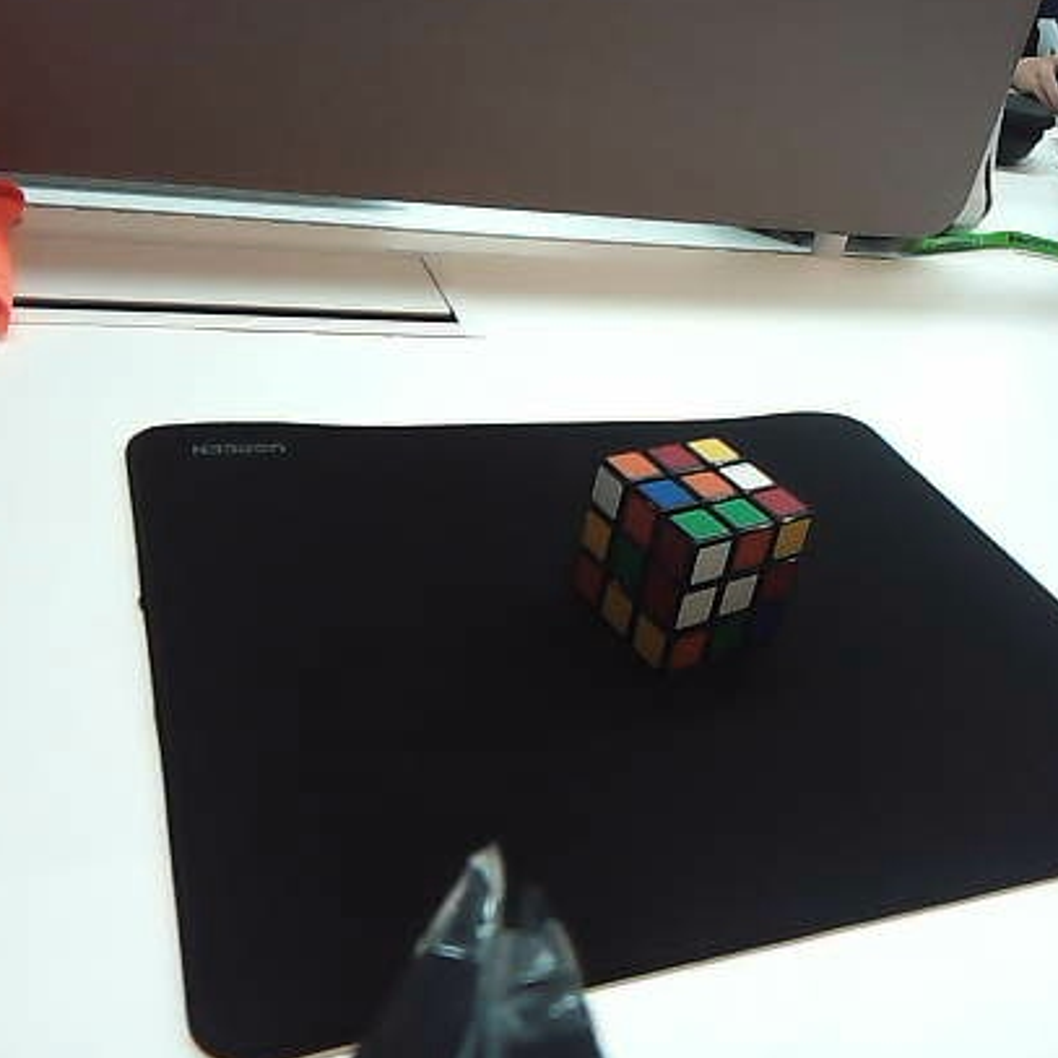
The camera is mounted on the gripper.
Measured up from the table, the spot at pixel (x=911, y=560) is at 0.0 centimetres.
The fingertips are 18.4 centimetres off the table.
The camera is 26.4 centimetres above the table.
